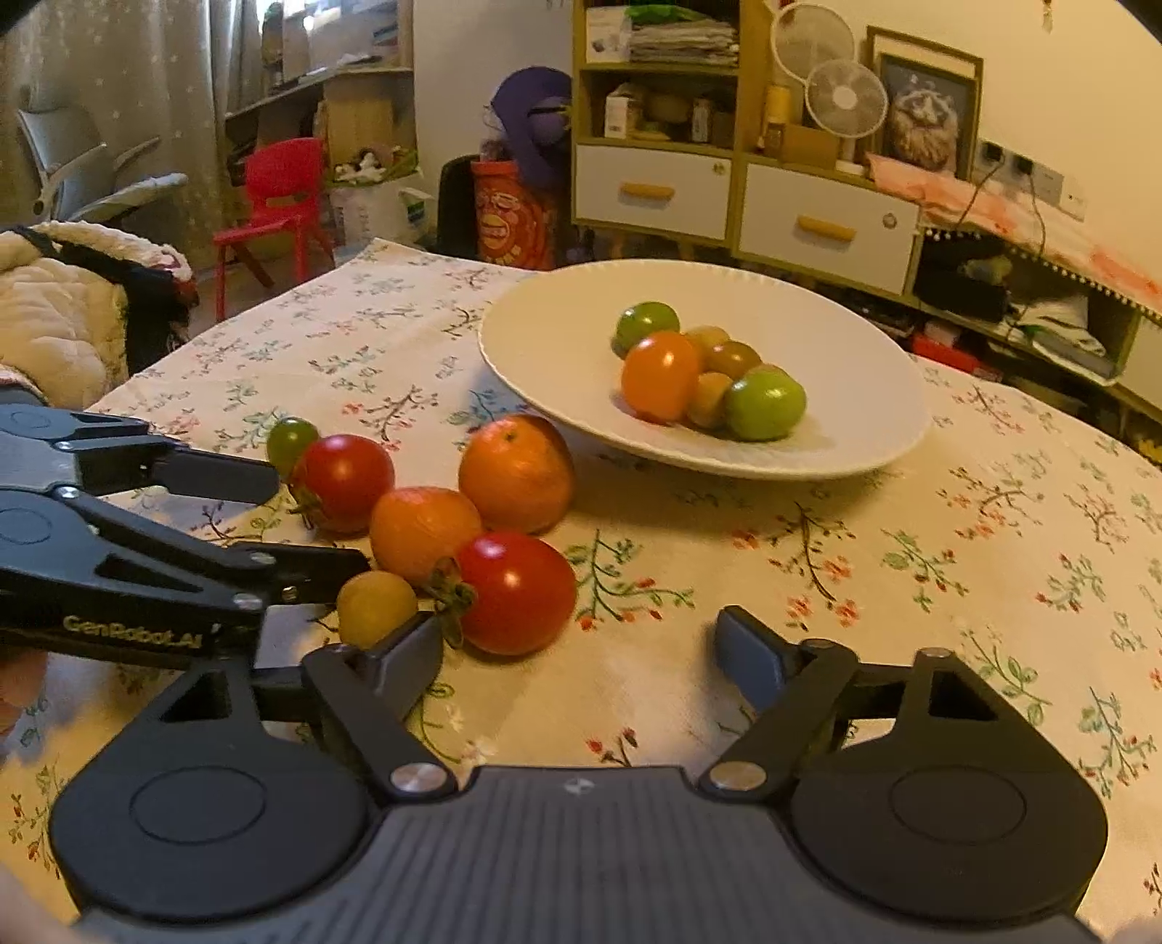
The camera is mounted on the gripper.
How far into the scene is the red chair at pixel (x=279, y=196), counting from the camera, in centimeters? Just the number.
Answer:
131.4
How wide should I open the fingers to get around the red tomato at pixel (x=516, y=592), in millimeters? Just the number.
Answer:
29
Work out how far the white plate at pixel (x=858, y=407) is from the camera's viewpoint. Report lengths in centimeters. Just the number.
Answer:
22.4
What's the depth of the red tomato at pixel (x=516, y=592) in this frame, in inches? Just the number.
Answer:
5.5
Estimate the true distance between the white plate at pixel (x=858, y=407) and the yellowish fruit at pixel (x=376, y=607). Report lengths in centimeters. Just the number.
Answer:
21.5
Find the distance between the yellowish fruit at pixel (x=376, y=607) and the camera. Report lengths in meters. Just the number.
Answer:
0.136
